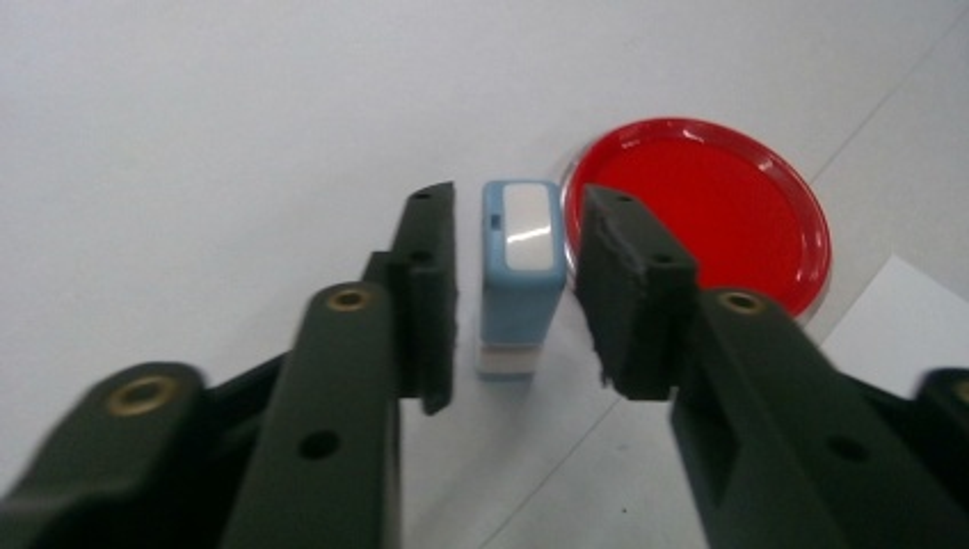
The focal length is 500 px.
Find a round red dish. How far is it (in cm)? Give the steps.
Location: (721, 188)
Endpoints: (575, 171), (829, 240)
Size in the image = sqrt((829 - 575)^2 + (240 - 171)^2) = 263 px
Real size: about 7.5 cm
Distance from the camera = focal length * real size / size in the image = 500 * 7.5 / 263 = 14.3 cm
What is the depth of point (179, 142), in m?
0.169
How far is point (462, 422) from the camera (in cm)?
12.9
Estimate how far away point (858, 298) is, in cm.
14.8
